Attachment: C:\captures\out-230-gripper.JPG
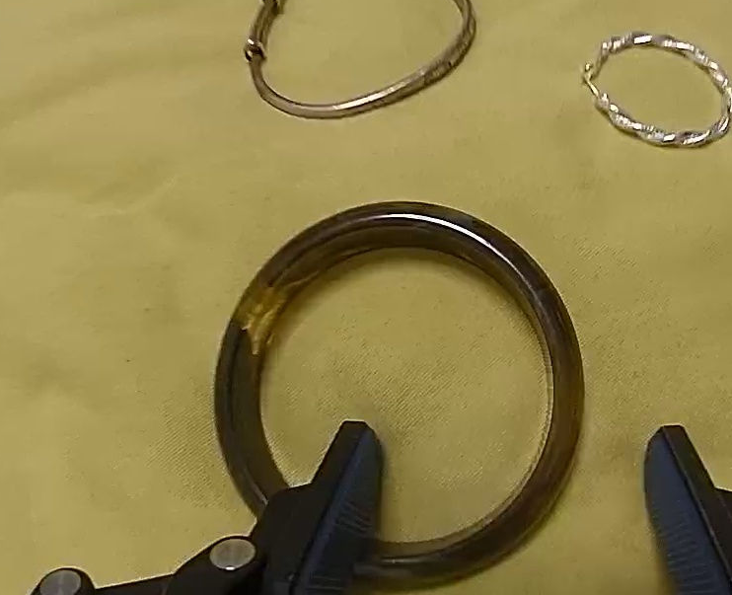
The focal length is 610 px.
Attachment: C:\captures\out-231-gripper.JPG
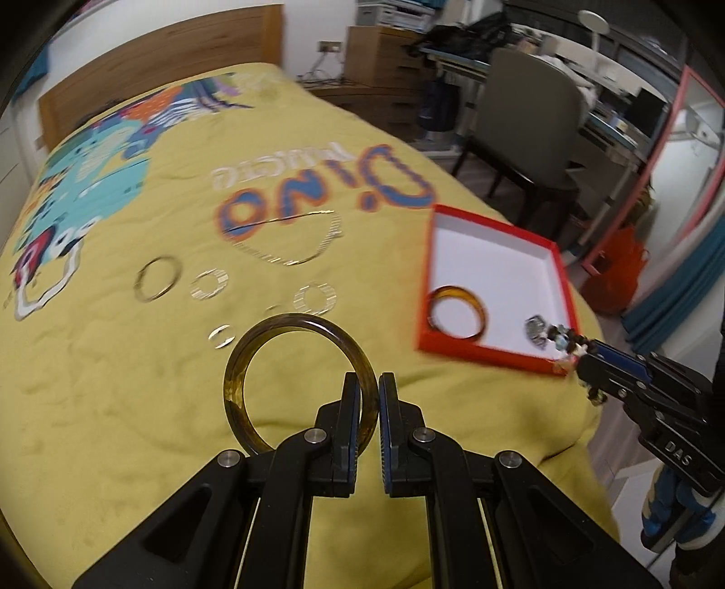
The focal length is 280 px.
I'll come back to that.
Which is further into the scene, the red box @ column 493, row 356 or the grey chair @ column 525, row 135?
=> The grey chair
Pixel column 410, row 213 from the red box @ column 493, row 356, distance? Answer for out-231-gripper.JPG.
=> ~24.2 cm
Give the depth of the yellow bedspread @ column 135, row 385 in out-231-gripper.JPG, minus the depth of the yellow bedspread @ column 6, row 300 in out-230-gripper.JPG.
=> 5.5 cm
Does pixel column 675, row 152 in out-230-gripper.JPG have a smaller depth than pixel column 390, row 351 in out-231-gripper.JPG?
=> Yes
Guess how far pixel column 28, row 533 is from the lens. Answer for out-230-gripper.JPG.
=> ~12.4 cm
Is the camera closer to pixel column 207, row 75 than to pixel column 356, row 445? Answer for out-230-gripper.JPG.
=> No
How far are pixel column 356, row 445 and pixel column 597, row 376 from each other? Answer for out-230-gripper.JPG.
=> ~4.9 cm
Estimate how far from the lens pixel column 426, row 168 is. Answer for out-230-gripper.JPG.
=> ~14.0 cm
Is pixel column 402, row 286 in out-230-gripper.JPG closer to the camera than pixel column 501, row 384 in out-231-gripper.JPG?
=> Yes
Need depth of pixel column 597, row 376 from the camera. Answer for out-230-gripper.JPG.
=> ~11.3 cm
